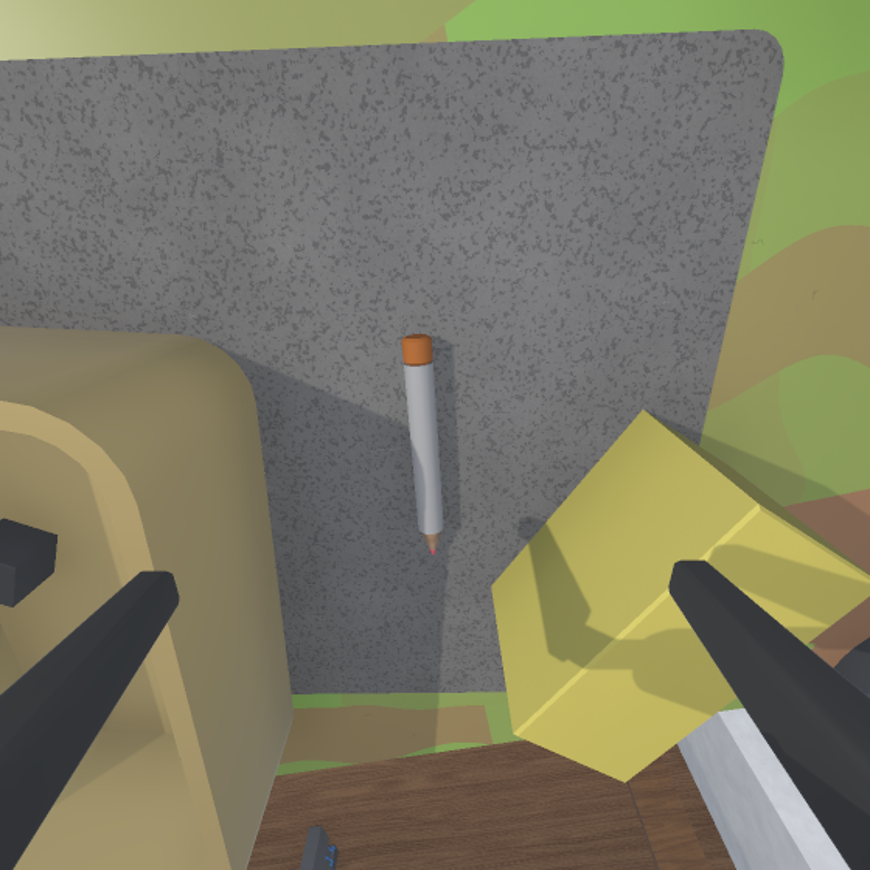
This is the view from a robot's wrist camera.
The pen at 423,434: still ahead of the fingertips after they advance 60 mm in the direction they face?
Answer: Yep.
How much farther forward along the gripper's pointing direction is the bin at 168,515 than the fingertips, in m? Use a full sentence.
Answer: The fingertips would draw even with the bin at 168,515 after a forward move of 0.026 m.
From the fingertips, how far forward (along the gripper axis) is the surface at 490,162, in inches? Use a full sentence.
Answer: The surface at 490,162 lies ahead of the gripper tips, along the gripper axis, by 3.4 in.
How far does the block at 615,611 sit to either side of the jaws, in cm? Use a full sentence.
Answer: Measured left/right from the fingertips, the block at 615,611 sits 5.7 cm to the right.
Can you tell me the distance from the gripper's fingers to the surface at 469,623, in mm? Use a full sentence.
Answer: From the end effector fingertips to the surface at 469,623 it is 139 mm.
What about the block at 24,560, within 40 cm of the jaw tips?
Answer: Yep.
